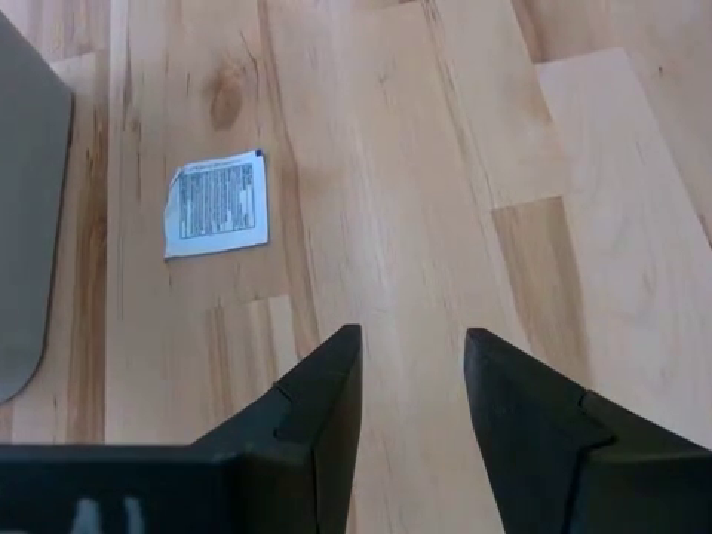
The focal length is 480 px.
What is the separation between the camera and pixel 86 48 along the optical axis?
0.284m

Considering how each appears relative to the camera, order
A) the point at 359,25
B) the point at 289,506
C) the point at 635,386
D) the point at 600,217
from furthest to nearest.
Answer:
the point at 359,25 > the point at 600,217 > the point at 635,386 > the point at 289,506

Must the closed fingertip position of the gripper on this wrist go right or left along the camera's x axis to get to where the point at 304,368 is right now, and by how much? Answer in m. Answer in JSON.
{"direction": "left", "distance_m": 0.024}

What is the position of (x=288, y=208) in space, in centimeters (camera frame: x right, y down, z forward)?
(-3.1, -2.8, 22.8)

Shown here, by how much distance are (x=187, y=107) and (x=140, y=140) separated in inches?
1.18

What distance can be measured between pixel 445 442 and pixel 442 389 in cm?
2.0

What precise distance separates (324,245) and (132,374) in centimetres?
10.2

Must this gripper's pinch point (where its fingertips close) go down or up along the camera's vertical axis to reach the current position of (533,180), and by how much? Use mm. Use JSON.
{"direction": "up", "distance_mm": 59}

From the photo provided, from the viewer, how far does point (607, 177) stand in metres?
0.206

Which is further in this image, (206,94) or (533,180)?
(206,94)

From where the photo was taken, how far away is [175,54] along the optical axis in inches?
10.68

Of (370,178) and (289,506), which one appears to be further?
(370,178)

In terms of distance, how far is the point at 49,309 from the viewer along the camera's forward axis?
0.233 m

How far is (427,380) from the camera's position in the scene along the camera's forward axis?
19.3 cm

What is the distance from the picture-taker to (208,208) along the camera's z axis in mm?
236

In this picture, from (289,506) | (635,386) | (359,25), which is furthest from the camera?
(359,25)

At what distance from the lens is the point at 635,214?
0.199 m

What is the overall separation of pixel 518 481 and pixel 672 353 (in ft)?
0.463

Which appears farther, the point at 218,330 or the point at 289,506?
the point at 218,330

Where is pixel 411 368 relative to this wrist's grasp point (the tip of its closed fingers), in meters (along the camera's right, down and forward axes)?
(0.008, 0.022, 0.087)

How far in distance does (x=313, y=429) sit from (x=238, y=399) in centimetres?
15.3

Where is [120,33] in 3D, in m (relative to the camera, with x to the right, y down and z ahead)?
(-0.136, -0.136, 0.284)

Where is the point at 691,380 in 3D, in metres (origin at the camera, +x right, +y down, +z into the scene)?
(0.128, 0.043, 0.176)

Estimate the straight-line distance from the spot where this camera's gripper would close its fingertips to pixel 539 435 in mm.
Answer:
41

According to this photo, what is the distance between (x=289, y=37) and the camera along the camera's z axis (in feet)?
0.857

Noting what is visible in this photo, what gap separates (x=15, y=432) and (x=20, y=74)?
164mm

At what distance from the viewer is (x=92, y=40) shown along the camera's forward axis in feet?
0.937
